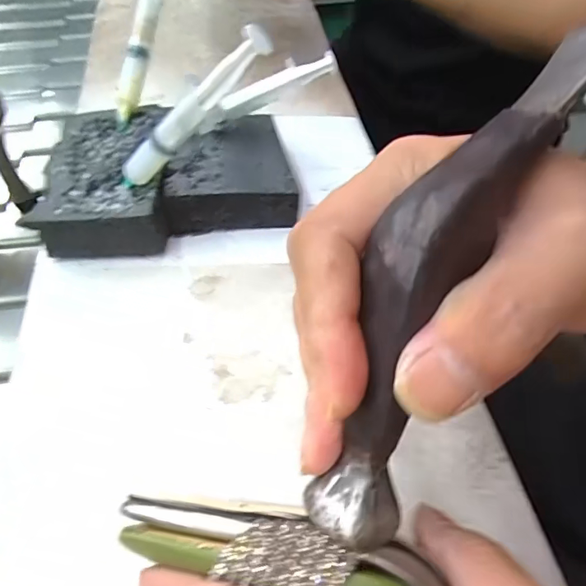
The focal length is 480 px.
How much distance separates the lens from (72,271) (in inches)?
12.12

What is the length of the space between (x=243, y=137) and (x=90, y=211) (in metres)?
0.121

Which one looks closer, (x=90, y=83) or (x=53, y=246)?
(x=53, y=246)

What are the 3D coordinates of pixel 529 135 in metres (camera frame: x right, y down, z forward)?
(0.062, -0.041, 0.125)

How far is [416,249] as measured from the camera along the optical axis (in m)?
0.116

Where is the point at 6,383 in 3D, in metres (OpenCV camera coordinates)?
(-0.185, 0.058, 0.307)

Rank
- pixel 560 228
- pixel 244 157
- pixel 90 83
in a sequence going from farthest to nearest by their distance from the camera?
pixel 90 83, pixel 244 157, pixel 560 228

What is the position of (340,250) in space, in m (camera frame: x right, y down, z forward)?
(0.013, -0.011, 0.127)

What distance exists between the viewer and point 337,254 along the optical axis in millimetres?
126

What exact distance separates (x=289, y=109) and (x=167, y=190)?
0.557 feet

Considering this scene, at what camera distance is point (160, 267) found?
12.18 inches

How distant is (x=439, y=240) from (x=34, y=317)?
28.3 centimetres

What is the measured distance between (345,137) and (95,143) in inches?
7.83

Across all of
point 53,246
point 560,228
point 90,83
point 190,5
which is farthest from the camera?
point 190,5

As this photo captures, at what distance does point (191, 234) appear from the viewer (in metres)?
0.327

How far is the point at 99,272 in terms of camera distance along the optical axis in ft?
1.005

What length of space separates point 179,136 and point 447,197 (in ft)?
0.645

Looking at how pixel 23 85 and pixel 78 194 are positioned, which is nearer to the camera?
pixel 78 194

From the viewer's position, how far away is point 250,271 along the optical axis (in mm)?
307

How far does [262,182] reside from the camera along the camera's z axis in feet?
1.032

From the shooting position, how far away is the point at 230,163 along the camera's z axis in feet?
1.069

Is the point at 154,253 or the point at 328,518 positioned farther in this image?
the point at 154,253
